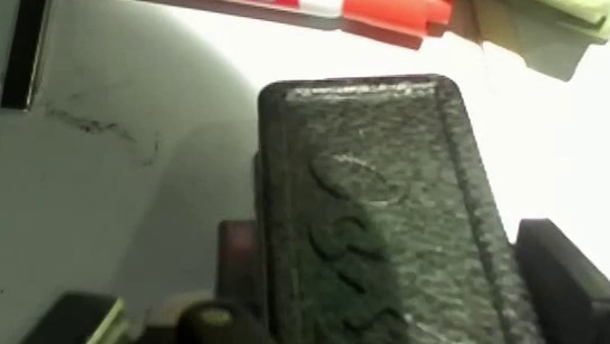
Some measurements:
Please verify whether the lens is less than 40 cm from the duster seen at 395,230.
yes
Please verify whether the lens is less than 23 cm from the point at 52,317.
yes
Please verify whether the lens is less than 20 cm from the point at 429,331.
yes
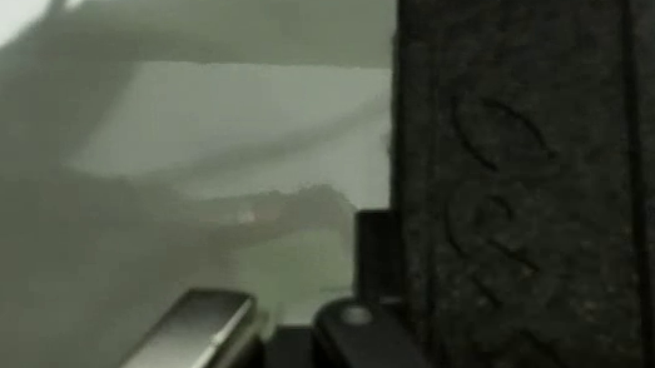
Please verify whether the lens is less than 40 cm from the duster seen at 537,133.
yes
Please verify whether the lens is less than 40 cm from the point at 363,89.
yes
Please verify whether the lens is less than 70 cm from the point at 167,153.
yes
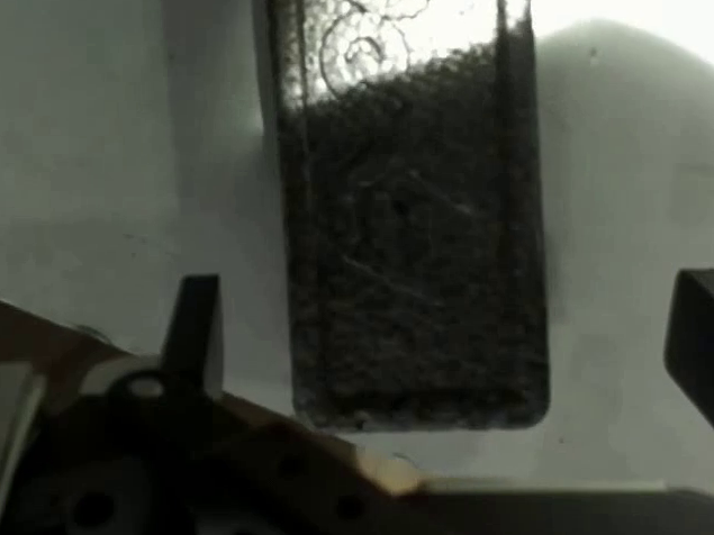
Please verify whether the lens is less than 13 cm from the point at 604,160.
no
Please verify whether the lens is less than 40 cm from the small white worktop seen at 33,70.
yes
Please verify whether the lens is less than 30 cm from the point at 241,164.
yes
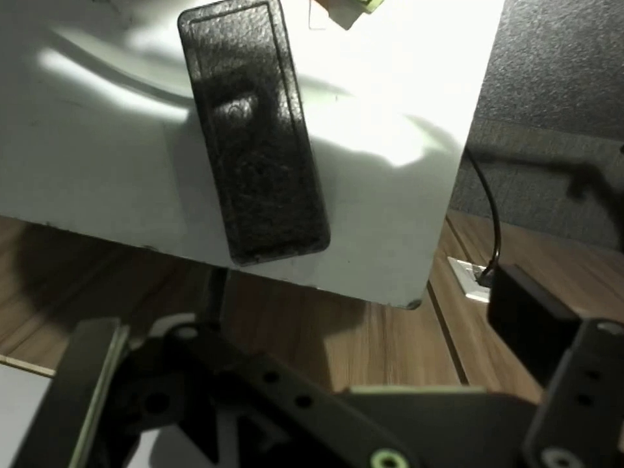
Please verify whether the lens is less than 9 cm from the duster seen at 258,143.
no
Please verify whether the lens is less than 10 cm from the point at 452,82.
no
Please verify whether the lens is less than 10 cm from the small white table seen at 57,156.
no
